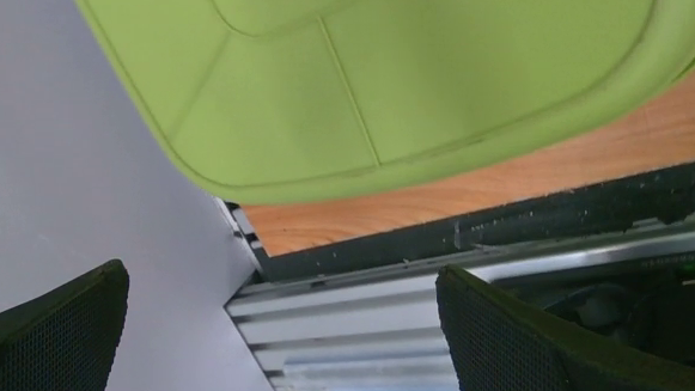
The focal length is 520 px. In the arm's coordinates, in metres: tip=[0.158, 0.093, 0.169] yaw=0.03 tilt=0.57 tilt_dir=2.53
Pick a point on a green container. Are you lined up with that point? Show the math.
Green container: pixel (357, 52)
Going straight down, the gripper lands at: (377, 153)
Offset right in the picture ≈ -0.012 m
Offset up in the picture ≈ 0.040 m
Picture right, in the arm's axes = (cos(yaw), sin(yaw)) = (cos(0.03), sin(0.03)) = (1.000, 0.030)
Picture up, in the arm's axes = (-sin(yaw), cos(yaw)) = (-0.030, 1.000)
Move = offset right * picture right + offset up * picture up = -0.012 * (1.000, 0.030) + 0.040 * (-0.030, 1.000) = (-0.013, 0.040) m
New position = tip + move = (0.158, 0.093) + (-0.013, 0.040) = (0.145, 0.133) m
Length of the move = sqrt((-0.013)^2 + 0.040^2) = 0.042 m
Lined up (within 0.02 m)? 0.042 >= 0.02, so no
